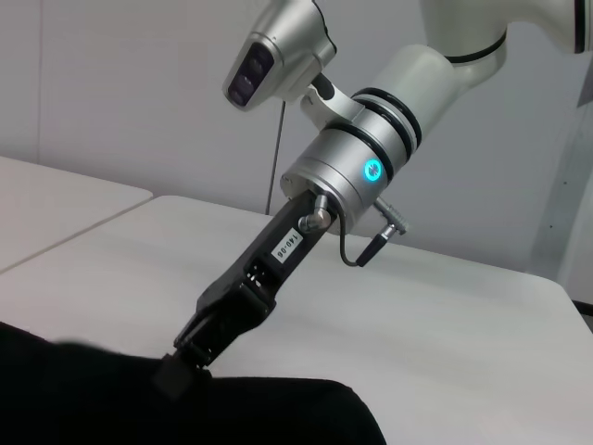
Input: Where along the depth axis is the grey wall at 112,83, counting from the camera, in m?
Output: About 0.837 meters
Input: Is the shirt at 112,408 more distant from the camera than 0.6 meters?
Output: No
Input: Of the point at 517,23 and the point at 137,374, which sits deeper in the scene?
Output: The point at 517,23
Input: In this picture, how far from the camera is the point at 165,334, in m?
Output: About 0.469 meters
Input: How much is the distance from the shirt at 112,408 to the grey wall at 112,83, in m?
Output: About 0.603 meters
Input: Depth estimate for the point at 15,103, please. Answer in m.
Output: About 0.872 meters
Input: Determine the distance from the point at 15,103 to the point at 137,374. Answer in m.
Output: About 0.651 meters
